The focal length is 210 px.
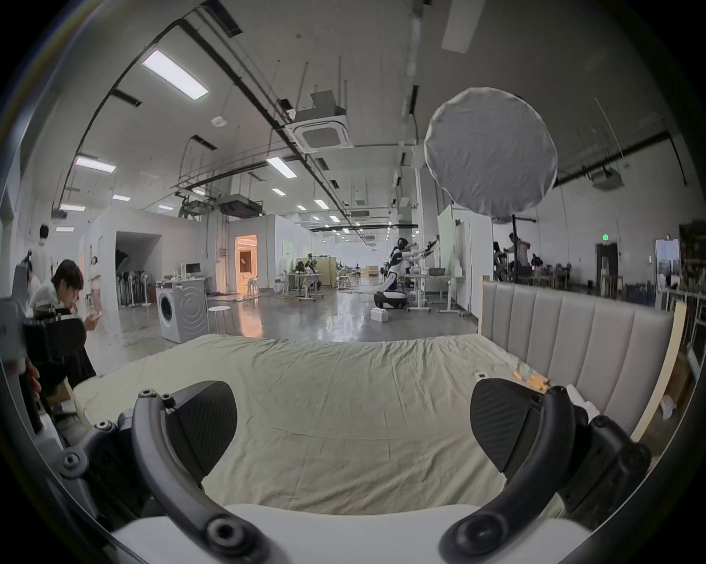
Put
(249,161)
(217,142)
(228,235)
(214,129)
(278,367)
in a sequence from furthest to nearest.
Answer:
1. (228,235)
2. (249,161)
3. (217,142)
4. (214,129)
5. (278,367)

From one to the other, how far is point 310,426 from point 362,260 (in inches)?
285.37

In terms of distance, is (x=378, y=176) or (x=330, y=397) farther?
(x=378, y=176)

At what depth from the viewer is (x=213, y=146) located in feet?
16.242

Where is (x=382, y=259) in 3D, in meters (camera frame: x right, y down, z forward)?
(1.077, -0.841, 7.492)

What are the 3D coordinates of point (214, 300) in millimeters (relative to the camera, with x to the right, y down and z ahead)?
(-4359, 579, 5638)

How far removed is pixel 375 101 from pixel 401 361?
5.860m

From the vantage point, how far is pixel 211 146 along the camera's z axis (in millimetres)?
4878

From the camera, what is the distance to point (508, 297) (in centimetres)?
85.8

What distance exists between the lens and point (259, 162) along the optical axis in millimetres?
4551

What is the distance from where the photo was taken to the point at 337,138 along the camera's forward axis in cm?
313.9

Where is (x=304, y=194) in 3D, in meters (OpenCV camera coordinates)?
(-1.987, -3.589, 7.902)

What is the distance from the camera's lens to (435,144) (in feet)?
3.407

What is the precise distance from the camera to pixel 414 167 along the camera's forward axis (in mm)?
4765

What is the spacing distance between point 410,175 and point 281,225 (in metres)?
5.154

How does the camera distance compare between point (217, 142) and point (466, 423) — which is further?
point (217, 142)

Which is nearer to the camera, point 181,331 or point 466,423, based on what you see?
point 466,423

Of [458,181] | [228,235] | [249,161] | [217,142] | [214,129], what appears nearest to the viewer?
[458,181]

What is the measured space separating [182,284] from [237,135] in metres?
5.368

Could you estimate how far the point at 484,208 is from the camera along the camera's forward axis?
1151 mm

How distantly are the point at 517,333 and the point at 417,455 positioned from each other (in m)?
0.744

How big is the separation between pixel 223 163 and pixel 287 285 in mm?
5258

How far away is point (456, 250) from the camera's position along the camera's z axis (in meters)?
3.986
